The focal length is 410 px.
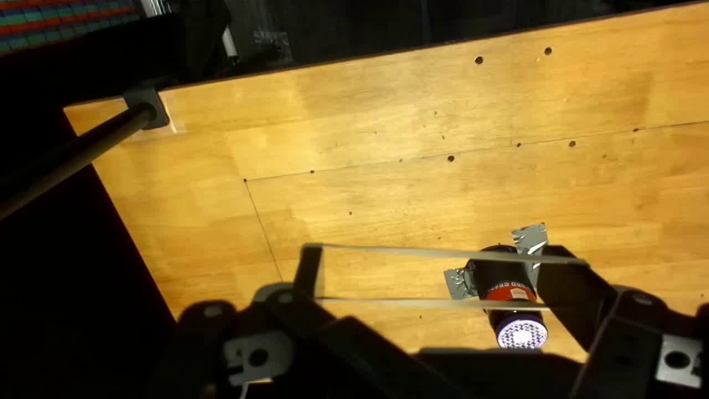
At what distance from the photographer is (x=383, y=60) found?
504 millimetres

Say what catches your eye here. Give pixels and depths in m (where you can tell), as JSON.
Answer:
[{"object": "dark pole", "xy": [83, 149]}, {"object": "pale rubber band", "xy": [396, 250]}, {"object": "cup", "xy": [509, 291], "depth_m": 0.565}]

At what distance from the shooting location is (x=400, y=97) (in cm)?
52.5

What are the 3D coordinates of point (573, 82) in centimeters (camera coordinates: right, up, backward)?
(26.7, 14.7, -49.9)

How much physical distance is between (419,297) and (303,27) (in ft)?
3.114

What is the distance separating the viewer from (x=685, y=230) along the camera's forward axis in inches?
23.44

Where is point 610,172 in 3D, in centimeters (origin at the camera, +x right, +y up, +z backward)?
(34.8, 4.0, -55.6)

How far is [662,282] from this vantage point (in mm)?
648

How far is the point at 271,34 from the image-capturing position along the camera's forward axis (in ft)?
4.215

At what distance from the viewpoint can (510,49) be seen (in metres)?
0.486

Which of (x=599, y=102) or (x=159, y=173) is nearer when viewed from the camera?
(x=599, y=102)

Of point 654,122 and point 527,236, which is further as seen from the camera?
point 527,236

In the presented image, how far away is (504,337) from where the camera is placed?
552 mm

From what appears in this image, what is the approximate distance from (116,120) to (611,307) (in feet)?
1.834

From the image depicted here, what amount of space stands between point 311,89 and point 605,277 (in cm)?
54.4

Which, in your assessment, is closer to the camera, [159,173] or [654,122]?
[654,122]

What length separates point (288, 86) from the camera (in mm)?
529

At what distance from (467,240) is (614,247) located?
22.1 cm
